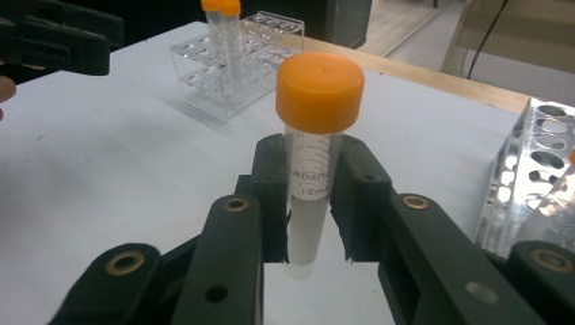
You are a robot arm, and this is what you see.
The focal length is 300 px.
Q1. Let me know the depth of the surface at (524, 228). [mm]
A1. 152 mm.

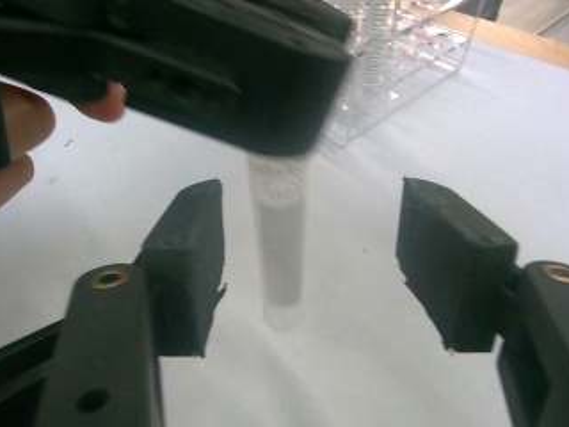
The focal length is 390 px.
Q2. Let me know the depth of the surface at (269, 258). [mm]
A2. 219 mm.

